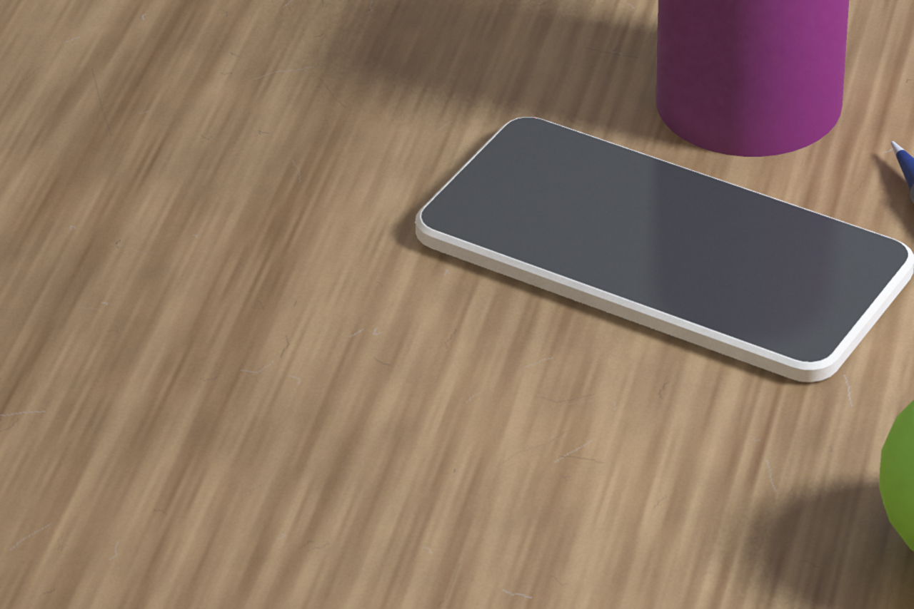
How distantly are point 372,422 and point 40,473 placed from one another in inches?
4.14

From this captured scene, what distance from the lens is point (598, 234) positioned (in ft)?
3.956

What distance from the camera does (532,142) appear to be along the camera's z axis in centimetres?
124.6

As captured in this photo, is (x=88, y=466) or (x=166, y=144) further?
(x=166, y=144)

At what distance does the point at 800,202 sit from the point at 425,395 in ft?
0.525

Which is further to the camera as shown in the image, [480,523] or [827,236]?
[827,236]

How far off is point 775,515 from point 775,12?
19.2cm

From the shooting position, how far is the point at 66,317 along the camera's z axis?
118.9cm

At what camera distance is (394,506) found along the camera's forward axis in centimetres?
111.6

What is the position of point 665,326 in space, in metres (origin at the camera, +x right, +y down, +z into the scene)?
(0.067, 0.007, 1.174)

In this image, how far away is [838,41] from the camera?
4.070ft

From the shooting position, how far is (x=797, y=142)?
1252 mm

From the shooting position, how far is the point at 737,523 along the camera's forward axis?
43.62 inches

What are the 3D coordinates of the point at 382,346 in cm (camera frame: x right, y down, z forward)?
(-2.4, 1.4, 117.5)

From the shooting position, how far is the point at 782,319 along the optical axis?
46.08 inches

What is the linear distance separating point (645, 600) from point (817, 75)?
0.780 feet

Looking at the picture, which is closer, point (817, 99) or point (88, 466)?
point (88, 466)
